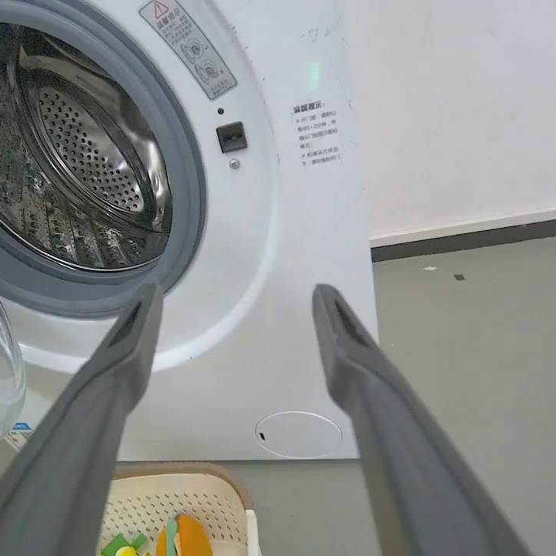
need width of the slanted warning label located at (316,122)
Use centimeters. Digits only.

3

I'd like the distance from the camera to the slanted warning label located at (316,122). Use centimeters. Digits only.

28

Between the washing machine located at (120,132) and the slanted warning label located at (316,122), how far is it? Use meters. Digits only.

0.53

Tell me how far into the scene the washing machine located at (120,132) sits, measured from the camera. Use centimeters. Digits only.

71

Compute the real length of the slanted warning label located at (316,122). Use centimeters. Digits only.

5

